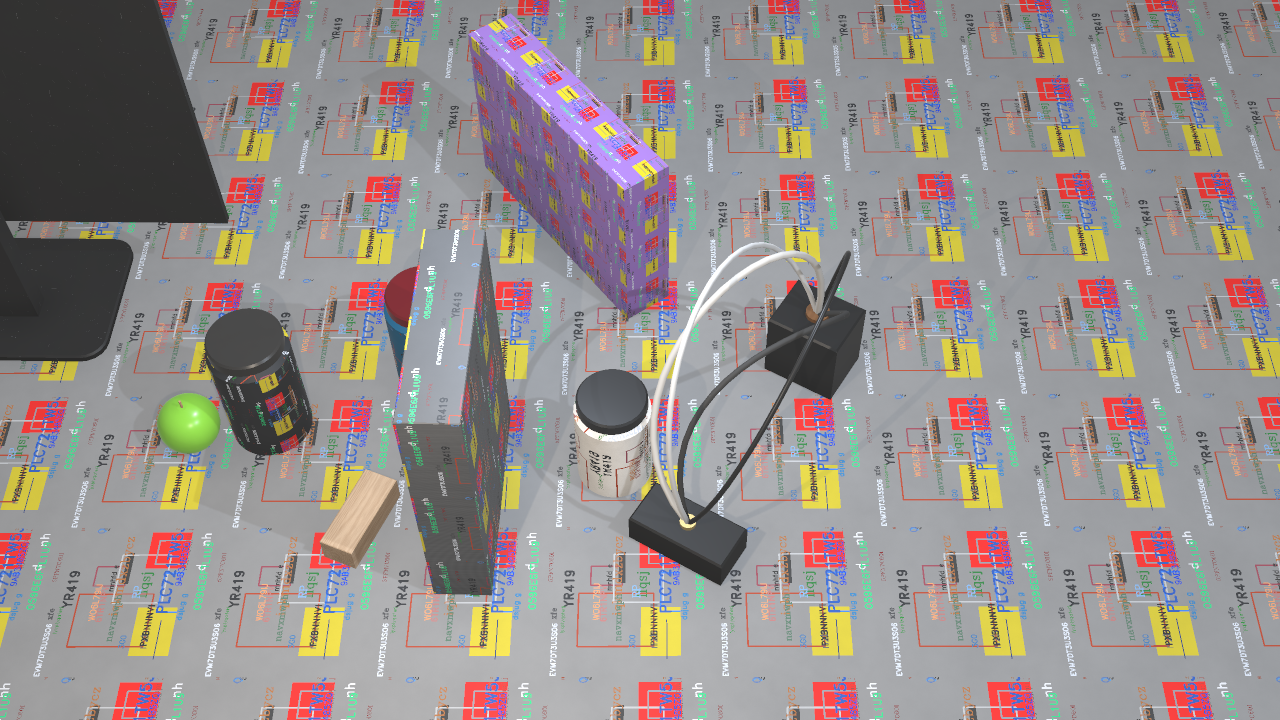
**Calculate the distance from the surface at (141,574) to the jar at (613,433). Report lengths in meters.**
approx. 0.49m

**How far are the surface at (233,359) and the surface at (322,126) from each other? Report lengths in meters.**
approx. 0.49m

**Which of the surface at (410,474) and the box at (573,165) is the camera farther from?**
the box at (573,165)

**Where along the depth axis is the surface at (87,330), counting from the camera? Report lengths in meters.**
approx. 1.71m

